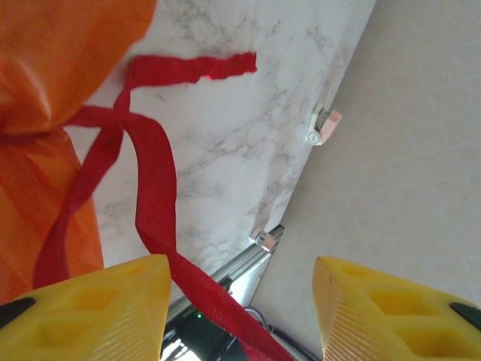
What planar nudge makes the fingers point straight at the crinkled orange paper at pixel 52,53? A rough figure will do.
Pointing the fingers straight at the crinkled orange paper at pixel 52,53 calls for a shift of 5 centimetres left and 6 centimetres up.
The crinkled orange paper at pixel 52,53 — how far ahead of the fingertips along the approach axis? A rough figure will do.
Moving straight along its axis, the tool tip reaches the level of the crinkled orange paper at pixel 52,53 after 1 centimetre.
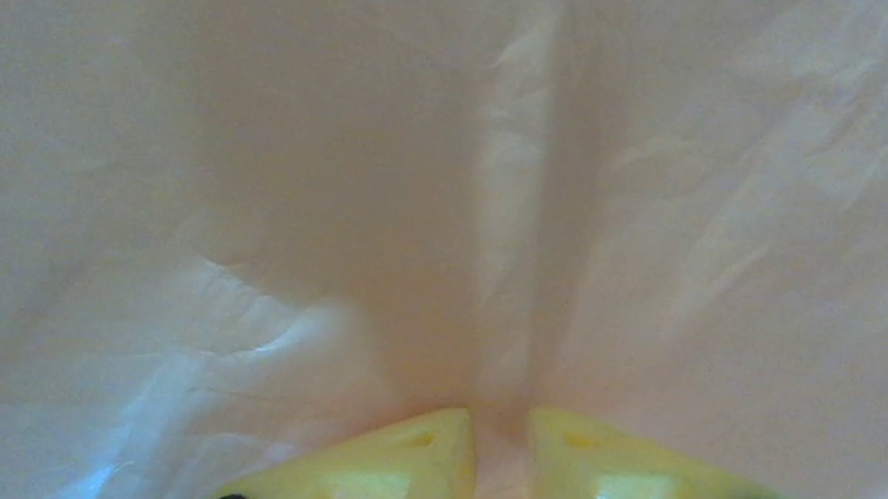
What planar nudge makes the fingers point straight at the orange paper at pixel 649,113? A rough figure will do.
Pointing the fingers straight at the orange paper at pixel 649,113 calls for a shift of 2 centimetres right and 5 centimetres up.
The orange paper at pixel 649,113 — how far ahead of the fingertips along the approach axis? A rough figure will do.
Moving straight along its axis, the tool tip reaches the level of the orange paper at pixel 649,113 after 1 centimetre.
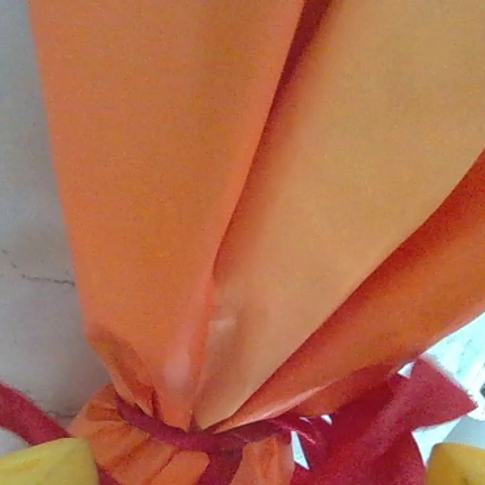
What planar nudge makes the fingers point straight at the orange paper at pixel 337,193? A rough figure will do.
Pointing the fingers straight at the orange paper at pixel 337,193 calls for a shift of 1 centimetre right and 5 centimetres up.
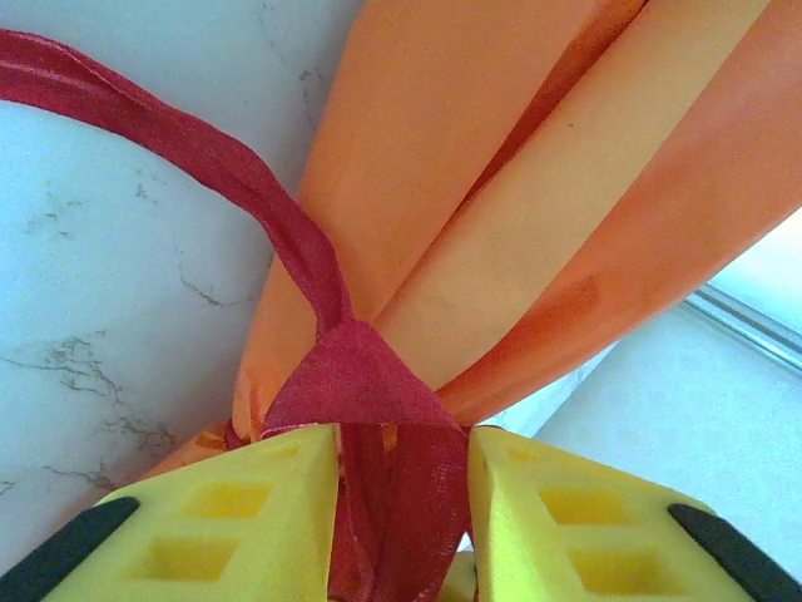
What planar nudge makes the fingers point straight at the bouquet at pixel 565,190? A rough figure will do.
Pointing the fingers straight at the bouquet at pixel 565,190 calls for a shift of 4 centimetres right and 4 centimetres up.
